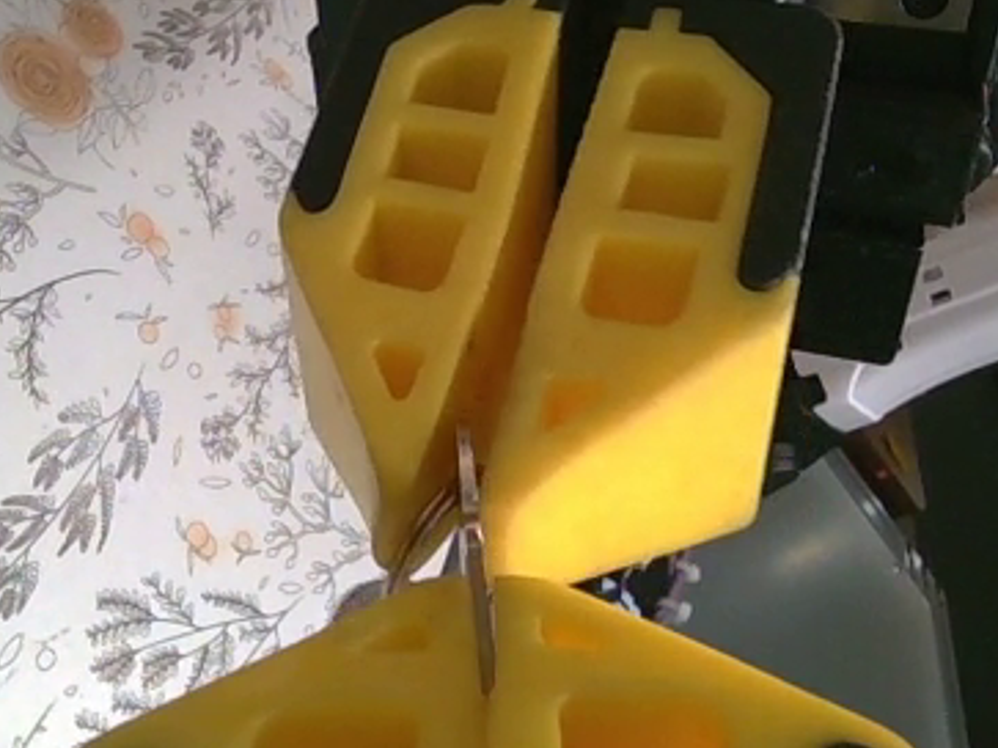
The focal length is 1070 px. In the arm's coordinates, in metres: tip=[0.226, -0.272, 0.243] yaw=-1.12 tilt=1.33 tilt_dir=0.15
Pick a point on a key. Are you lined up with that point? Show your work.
Key: at (477, 589)
Spot straight below the gripper: below the image
Offset right in the image ≈ -0.008 m
Offset up in the image ≈ -0.001 m
Image right, in the arm's axes = (cos(yaw), sin(yaw)) = (cos(-1.12), sin(-1.12)) = (0.436, -0.900)
Image up, in the arm's axes = (-sin(yaw), cos(yaw)) = (0.900, 0.436)
Move = offset right * image right + offset up * image up = -0.008 * (0.436, -0.900) + (-0.001) * (0.900, 0.436) = (-0.004, 0.007) m
Goal = tip + move = (0.226, -0.272) + (-0.004, 0.007) = (0.222, -0.265) m
Length of the move = sqrt((-0.004)^2 + 0.007^2) = 0.008 m
Lined up (within 0.02 m)? 0.008 < 0.02, so yes
